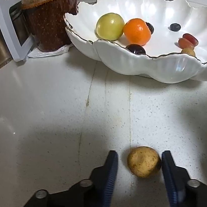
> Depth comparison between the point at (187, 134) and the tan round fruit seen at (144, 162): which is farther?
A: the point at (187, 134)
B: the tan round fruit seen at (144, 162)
A: the point at (187, 134)
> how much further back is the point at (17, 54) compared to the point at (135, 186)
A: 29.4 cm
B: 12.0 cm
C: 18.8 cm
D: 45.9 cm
B: 12.0 cm
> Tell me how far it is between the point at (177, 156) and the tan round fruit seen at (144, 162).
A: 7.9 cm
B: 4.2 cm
B: 4.2 cm
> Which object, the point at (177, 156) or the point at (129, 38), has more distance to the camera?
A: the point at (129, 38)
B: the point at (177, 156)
A: the point at (129, 38)
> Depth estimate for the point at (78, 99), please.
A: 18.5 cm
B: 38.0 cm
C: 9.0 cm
A: 18.5 cm
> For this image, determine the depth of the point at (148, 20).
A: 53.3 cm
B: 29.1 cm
B: 29.1 cm
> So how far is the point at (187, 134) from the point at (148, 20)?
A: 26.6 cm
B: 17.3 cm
A: 26.6 cm
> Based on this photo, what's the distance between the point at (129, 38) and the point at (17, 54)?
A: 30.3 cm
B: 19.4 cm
B: 19.4 cm
